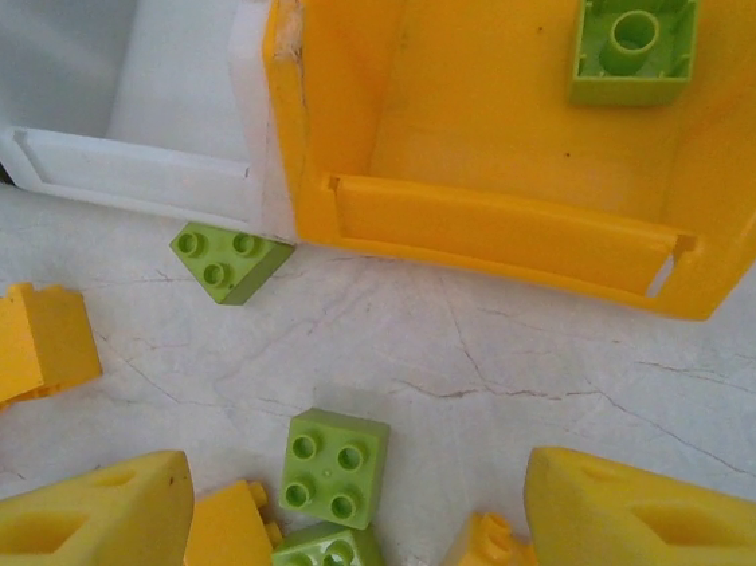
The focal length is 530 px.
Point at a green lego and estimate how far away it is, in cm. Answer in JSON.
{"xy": [230, 262], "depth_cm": 19.2}
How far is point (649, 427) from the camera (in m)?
0.169
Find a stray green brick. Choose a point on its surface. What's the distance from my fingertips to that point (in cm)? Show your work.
Where the fingertips would meet: at (356, 476), depth: about 9.3 cm
Stray green brick: at (329, 561), depth: about 17.6 cm
Forward = object depth - fingertip depth = 17.6 - 9.3 = 8.3 cm
Right of the fingertips: about -0.8 cm
Down from the fingertips: about 6.0 cm
Distance = sqrt(forward^2 + right^2 + down^2) = sqrt(8.3^2 + (-0.8)^2 + 6.0^2) = 10.3 cm
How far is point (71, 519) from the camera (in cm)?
6.9
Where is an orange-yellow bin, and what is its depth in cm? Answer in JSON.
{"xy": [437, 142], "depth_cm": 18.9}
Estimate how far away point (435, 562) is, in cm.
18.4
